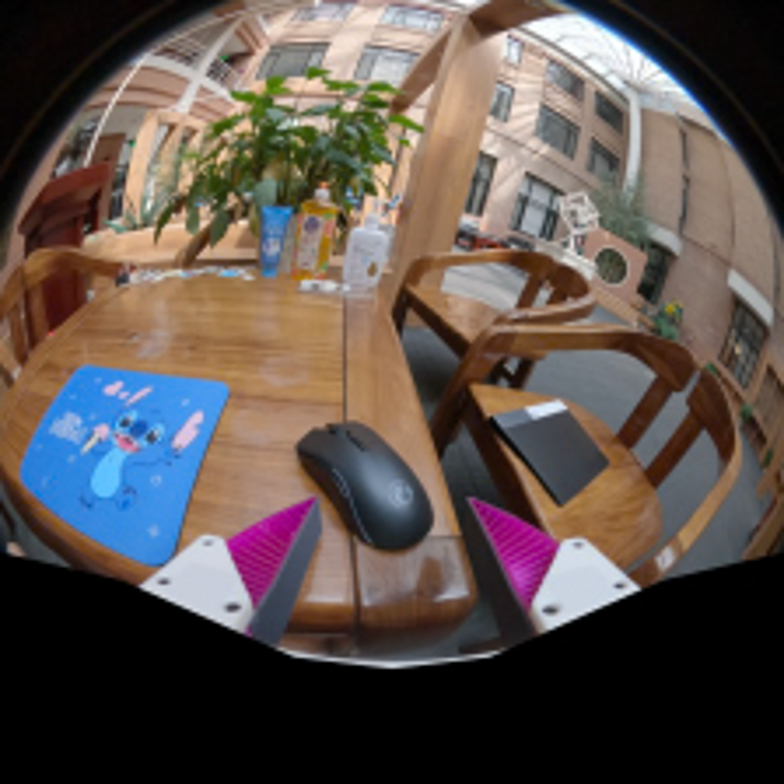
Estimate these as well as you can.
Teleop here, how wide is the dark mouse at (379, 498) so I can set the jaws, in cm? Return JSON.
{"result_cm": 5.5}
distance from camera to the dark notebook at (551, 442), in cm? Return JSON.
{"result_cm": 59.5}
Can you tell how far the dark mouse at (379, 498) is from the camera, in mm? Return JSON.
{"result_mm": 196}
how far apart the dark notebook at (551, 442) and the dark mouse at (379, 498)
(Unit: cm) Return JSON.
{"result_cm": 53.4}
